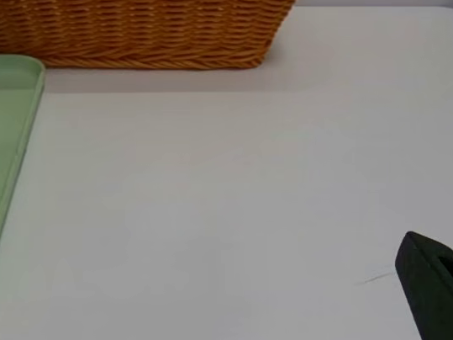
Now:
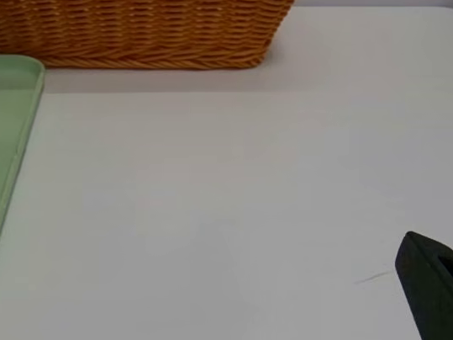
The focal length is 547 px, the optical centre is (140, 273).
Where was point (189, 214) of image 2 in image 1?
[190, 214]
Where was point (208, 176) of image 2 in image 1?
[208, 176]
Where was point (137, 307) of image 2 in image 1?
[138, 308]
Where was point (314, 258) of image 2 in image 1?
[316, 259]
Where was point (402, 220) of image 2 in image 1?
[402, 221]
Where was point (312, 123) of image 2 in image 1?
[313, 123]
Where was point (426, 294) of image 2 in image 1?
on the gripper
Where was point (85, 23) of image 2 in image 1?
[85, 23]
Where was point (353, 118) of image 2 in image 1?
[354, 118]
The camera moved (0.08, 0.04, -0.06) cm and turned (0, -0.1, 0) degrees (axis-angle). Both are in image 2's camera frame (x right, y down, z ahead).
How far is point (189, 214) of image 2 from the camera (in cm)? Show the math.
Same point in image 1: (190, 214)
Lens distortion: small
With the camera's turn undone = (190, 214) rotated by (0, 0.1, 0) degrees = (191, 214)
Shift in x = 191 - 189 = 2 px, too small to triangulate
Estimated depth ≈ 30.7 cm
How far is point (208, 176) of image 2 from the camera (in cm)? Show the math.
Same point in image 1: (208, 176)
Lens distortion: small
With the camera's turn undone = (208, 176) rotated by (0, 0.1, 0) degrees = (209, 176)
Shift in x = 209 - 208 = 1 px, too small to triangulate
Estimated depth ≈ 33.4 cm
